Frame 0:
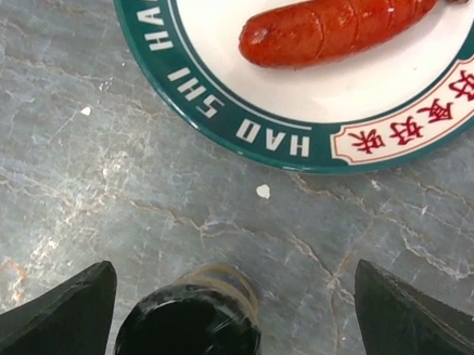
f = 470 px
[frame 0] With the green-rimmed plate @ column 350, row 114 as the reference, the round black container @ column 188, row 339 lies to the left in the picture.
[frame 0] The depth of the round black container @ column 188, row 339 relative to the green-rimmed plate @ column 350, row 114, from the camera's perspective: closer.
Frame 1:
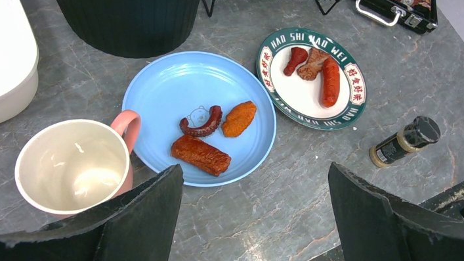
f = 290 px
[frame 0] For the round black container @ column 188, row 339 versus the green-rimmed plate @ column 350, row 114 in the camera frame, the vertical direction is down.
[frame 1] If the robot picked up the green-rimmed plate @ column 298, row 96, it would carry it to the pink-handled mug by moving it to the left in the frame.
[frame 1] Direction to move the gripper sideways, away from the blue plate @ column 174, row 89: right.
